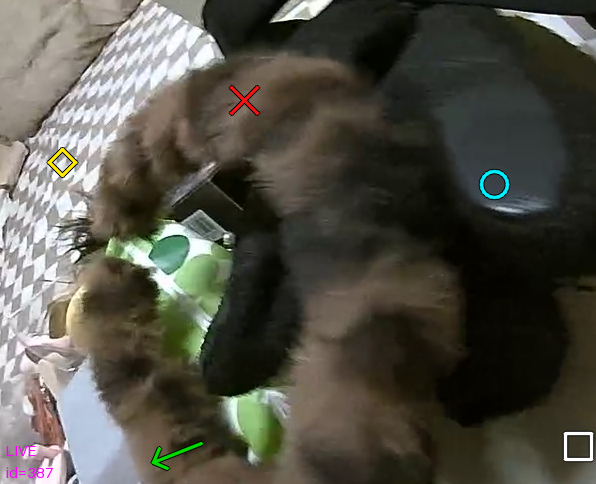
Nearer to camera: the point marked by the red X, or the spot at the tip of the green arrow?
the point marked by the red X
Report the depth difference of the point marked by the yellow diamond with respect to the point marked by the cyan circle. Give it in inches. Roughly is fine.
27 inches
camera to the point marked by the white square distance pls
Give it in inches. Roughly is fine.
4 inches
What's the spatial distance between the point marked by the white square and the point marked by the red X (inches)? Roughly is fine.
5 inches
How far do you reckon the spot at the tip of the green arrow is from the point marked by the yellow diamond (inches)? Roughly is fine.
29 inches
